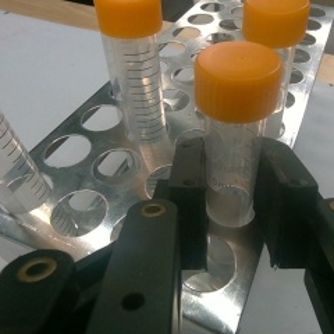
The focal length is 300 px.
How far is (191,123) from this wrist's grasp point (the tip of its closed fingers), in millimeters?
39

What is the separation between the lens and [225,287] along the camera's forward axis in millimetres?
87

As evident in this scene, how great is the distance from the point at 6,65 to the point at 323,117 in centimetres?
30.8

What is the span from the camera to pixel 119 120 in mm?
146

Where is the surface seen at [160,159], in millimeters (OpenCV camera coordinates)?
(-2, -3, 123)

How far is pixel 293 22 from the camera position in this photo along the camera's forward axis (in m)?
0.087

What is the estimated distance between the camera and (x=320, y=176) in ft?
0.670

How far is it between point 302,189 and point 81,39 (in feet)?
1.133

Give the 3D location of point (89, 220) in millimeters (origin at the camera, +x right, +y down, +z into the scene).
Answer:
(-26, 18, 107)

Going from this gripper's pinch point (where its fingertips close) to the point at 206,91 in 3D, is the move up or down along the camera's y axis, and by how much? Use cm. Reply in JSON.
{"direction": "up", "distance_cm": 2.2}

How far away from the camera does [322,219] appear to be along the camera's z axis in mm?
66

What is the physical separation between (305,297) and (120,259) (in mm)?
134

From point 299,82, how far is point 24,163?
0.133m

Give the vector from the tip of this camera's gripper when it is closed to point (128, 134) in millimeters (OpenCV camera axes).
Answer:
(-40, -20, 22)

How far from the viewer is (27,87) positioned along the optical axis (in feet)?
0.972

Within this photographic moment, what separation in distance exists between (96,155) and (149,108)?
2.9cm

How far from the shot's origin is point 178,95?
15.1cm

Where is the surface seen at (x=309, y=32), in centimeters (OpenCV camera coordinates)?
(9.5, -9.0, 19.1)

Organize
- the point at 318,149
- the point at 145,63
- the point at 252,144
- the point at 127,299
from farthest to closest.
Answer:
the point at 318,149 → the point at 145,63 → the point at 252,144 → the point at 127,299

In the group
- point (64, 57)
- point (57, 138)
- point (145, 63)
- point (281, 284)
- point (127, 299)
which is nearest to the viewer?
point (127, 299)

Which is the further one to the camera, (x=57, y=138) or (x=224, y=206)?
(x=57, y=138)

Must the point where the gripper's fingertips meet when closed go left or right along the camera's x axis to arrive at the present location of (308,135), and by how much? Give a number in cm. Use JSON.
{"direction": "right", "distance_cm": 9.0}

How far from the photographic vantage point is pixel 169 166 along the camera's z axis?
0.394ft

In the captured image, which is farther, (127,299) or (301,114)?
(301,114)

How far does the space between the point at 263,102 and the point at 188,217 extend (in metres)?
0.034

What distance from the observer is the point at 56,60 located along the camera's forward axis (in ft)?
1.073
